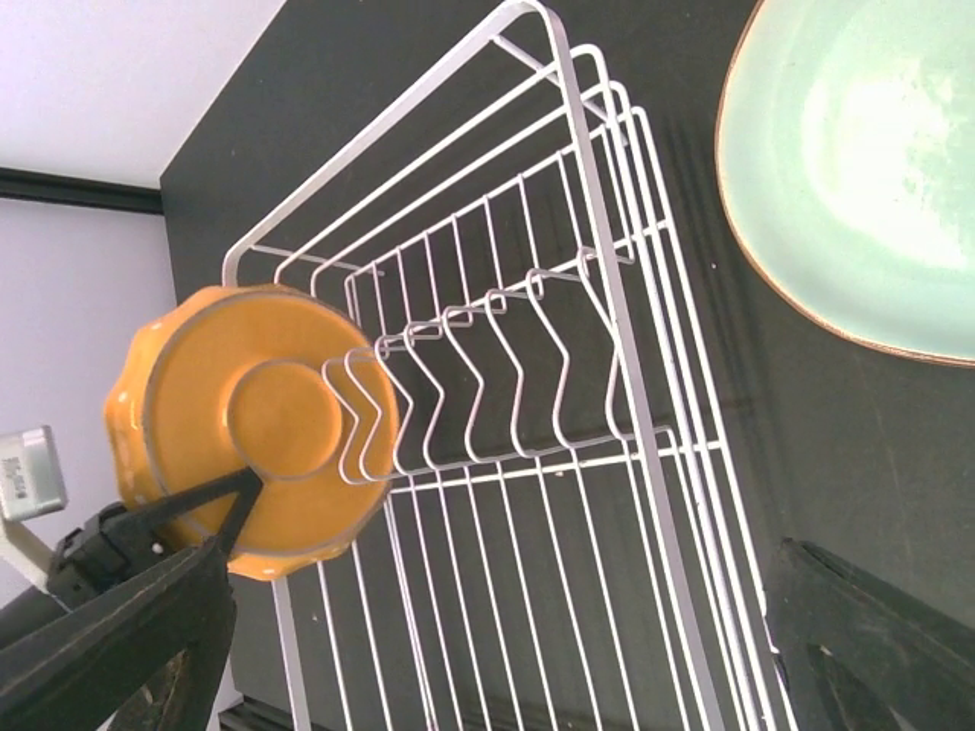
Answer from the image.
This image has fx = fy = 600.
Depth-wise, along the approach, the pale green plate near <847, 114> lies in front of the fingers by 20 cm.
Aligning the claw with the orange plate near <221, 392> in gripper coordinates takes 16 cm to the left and 10 cm down.
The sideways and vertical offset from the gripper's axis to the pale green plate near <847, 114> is 15 cm to the right and 6 cm up.
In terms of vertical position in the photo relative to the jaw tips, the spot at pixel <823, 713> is further down.
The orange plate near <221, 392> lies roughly 31 cm from the fingertips.
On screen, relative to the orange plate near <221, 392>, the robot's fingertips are lower.
